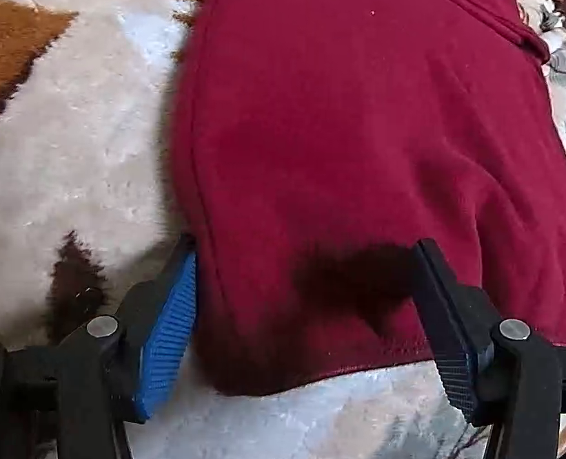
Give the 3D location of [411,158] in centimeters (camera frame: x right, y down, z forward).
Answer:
(5.8, -3.1, 18.5)

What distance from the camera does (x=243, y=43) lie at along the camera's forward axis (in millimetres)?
155

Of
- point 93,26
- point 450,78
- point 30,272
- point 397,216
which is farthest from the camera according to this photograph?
point 450,78

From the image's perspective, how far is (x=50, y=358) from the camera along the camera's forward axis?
0.250ft

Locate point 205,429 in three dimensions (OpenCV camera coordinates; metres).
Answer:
(-0.023, 0.061, 0.117)

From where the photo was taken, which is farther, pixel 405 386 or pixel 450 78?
pixel 450 78

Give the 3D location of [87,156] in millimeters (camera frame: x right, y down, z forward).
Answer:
(-59, -20, 117)

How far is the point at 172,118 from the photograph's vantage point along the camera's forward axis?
0.444 ft

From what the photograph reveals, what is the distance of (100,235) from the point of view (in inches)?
4.49

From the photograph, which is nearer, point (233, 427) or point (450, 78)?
point (233, 427)

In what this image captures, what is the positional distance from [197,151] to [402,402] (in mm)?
119

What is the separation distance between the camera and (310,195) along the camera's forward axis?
5.78 inches

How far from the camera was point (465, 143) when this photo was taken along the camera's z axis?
0.714ft

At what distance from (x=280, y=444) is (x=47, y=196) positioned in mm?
103

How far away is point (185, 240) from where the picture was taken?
4.77 inches

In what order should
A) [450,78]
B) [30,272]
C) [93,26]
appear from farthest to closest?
1. [450,78]
2. [93,26]
3. [30,272]

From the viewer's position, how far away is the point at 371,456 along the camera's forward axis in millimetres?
142

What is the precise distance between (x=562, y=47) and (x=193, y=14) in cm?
59.2

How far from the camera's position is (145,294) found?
9.7cm

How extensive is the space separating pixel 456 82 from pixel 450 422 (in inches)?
7.65

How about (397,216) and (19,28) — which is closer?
(19,28)

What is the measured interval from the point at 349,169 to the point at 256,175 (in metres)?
0.04

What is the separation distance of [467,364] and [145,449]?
0.288 ft
